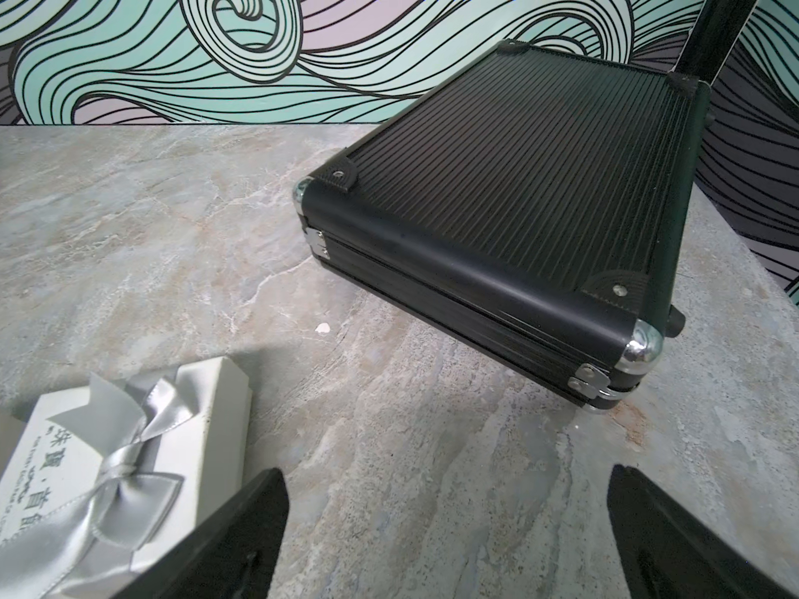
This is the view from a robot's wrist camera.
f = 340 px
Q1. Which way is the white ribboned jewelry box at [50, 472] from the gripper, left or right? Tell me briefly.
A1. The white ribboned jewelry box at [50, 472]? left.

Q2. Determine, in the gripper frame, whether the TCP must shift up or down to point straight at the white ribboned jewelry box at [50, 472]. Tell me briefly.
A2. You'd move down.

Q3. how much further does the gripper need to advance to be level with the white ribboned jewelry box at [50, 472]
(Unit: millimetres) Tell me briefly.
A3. Looks like 19 millimetres.

